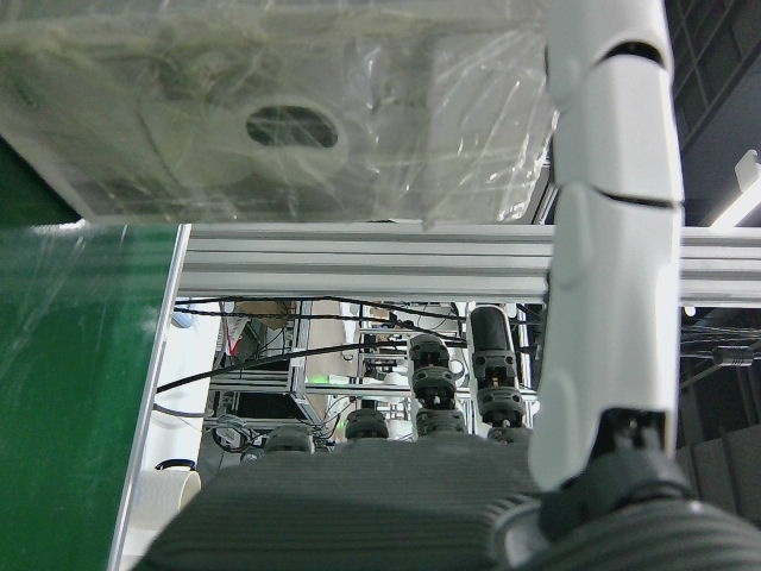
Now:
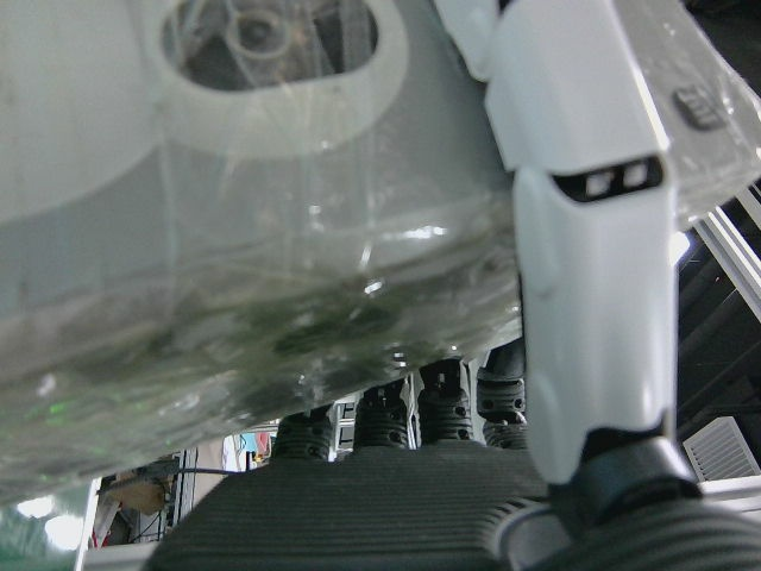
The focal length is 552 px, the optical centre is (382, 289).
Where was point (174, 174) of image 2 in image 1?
out of view
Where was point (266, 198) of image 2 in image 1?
out of view
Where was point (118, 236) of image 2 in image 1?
out of view
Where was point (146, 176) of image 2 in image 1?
out of view
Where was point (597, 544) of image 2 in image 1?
on the gripper
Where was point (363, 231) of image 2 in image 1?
out of view
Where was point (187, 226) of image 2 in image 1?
out of view
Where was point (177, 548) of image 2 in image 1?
on the gripper
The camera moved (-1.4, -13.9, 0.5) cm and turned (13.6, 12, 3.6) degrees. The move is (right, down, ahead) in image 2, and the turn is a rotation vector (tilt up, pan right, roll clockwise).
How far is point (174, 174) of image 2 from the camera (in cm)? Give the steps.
Same point in image 1: out of view, so can't triangulate
Estimated depth ≈ 9.4 cm
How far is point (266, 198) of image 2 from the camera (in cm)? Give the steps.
Same point in image 1: out of view, so can't triangulate
Estimated depth ≈ 9.4 cm
